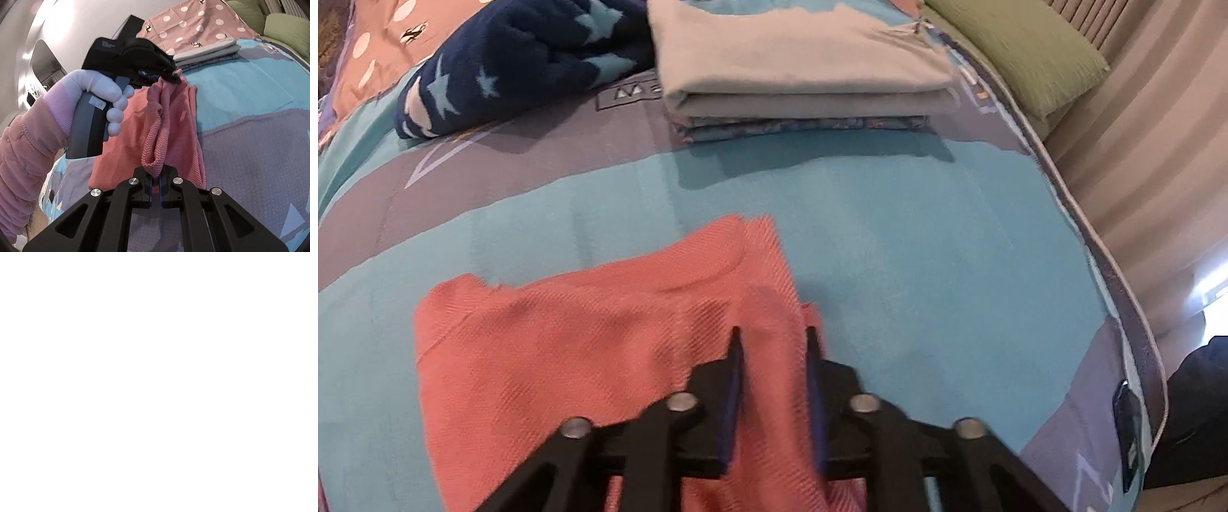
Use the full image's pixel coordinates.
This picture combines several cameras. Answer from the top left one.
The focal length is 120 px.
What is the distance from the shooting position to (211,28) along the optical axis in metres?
0.661

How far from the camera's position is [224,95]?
0.643 ft

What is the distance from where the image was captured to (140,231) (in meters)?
0.107

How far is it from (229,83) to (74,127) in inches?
10.65

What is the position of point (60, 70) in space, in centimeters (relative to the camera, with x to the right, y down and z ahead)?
(-299.9, -175.1, 281.8)

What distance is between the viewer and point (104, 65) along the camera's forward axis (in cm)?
12.3

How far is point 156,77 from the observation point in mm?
218

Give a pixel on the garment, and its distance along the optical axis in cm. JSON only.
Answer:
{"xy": [174, 123], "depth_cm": 18.3}

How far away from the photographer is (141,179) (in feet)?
0.289

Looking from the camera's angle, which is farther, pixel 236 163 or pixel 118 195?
pixel 236 163

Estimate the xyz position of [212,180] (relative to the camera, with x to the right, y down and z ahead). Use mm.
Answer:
(62, 60, 116)

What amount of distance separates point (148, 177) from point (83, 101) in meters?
0.099

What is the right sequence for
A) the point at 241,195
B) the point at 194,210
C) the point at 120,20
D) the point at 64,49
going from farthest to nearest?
the point at 64,49
the point at 120,20
the point at 241,195
the point at 194,210

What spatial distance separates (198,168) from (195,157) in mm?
14

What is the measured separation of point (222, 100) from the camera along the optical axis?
19.1cm

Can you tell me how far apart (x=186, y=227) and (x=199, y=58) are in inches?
14.88

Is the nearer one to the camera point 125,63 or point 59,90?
point 59,90

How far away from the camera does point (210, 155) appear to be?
0.139 m
